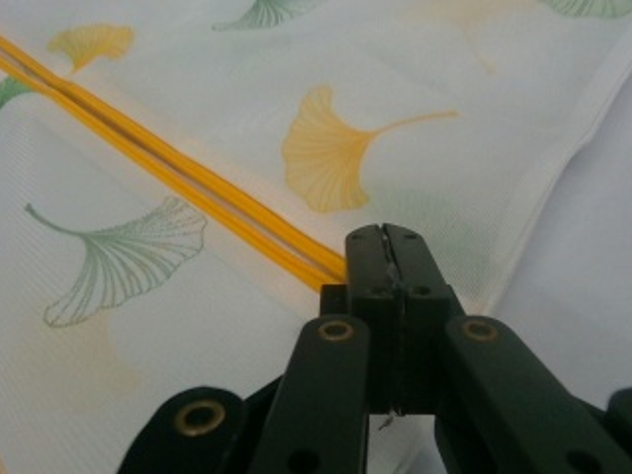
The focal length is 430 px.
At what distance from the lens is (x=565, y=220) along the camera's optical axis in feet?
0.380

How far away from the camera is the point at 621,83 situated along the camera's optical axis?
5.30 inches

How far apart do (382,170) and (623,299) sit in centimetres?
7.1

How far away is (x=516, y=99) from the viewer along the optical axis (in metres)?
0.135

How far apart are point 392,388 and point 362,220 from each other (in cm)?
4.8

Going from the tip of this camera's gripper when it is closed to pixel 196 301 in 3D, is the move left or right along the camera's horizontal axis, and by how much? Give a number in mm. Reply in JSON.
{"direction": "left", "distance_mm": 47}

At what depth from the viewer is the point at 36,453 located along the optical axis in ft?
0.339

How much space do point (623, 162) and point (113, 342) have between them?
6.02 inches

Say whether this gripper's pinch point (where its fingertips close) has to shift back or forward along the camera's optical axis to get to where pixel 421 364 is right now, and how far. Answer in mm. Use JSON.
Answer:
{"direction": "back", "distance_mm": 40}

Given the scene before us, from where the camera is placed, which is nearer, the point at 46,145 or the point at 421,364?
the point at 421,364

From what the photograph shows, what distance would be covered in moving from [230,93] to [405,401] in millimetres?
131

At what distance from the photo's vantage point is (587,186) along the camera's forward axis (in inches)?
4.73

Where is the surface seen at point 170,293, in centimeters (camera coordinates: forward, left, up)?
(11.8, 3.9, -1.5)

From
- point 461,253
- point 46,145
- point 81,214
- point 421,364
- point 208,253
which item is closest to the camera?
point 421,364

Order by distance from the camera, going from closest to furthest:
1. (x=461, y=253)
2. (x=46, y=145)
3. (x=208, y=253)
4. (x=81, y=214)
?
(x=461, y=253), (x=208, y=253), (x=81, y=214), (x=46, y=145)

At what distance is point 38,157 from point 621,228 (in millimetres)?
206

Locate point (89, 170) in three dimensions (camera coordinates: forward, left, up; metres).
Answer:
(0.165, 0.084, 0.025)

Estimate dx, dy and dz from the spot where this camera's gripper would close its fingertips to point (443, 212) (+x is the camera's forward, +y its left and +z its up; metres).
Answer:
(-0.004, -0.016, 0.013)

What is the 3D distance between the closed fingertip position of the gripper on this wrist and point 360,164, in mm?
30

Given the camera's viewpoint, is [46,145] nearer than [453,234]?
No

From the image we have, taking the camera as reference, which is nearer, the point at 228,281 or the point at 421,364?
the point at 421,364

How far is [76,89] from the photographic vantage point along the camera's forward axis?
0.618 ft

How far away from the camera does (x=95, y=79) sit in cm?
18.8

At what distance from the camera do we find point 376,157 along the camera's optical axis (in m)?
0.124

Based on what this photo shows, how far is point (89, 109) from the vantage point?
7.11 inches

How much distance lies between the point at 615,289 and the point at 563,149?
0.145 feet

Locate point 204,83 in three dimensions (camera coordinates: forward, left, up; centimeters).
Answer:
(16.9, 4.3, 5.9)
